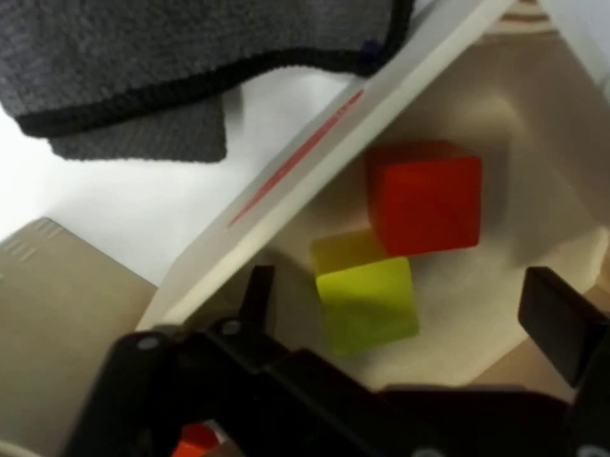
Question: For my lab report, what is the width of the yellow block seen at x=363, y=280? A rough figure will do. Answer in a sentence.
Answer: To fit around the yellow block seen at x=363, y=280, the fingers should spread 29 mm.

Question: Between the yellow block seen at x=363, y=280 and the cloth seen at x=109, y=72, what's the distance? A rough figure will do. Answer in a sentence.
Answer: The distance of the yellow block seen at x=363, y=280 from the cloth seen at x=109, y=72 is about 92 mm.

